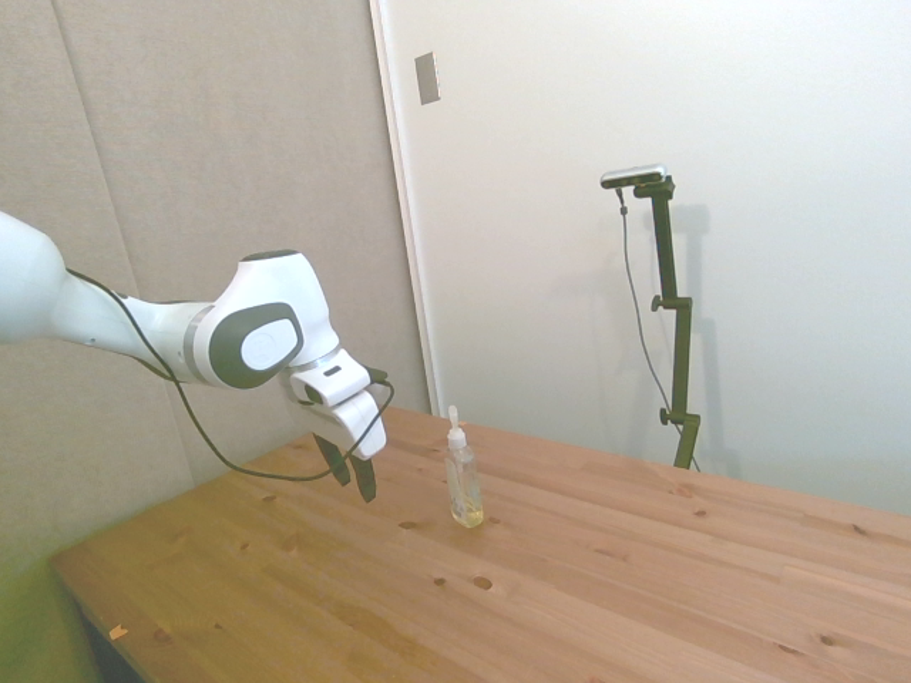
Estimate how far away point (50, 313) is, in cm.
46.3
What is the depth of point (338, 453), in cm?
80.2
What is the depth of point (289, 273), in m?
0.637
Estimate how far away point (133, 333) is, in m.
0.610
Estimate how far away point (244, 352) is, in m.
0.580
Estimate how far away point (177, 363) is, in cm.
61.3
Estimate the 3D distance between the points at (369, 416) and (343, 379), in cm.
5.3
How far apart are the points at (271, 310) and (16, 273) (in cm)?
22.7
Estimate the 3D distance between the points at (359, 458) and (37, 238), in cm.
41.4
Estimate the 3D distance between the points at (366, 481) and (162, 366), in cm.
28.4
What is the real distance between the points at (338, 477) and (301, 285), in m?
0.304
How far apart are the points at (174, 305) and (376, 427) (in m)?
0.272
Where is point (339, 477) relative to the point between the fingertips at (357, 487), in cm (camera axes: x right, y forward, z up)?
-2.9, 1.7, 1.0
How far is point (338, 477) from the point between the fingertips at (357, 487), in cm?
3.6
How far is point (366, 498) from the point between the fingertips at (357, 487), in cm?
4.3
